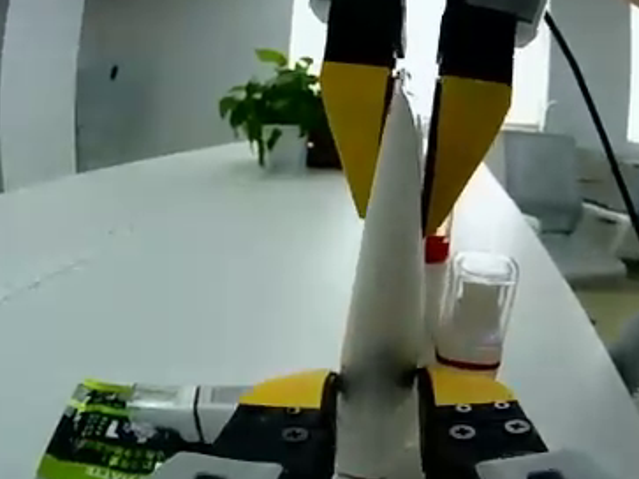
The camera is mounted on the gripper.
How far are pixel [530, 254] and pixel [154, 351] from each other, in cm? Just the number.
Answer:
46.6
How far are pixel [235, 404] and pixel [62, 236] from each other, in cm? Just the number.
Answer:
46.5
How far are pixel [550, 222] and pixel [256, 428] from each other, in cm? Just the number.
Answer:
181.9
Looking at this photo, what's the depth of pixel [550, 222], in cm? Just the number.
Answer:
152.4
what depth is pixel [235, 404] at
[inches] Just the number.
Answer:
7.2
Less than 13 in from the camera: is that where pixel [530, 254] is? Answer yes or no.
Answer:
no
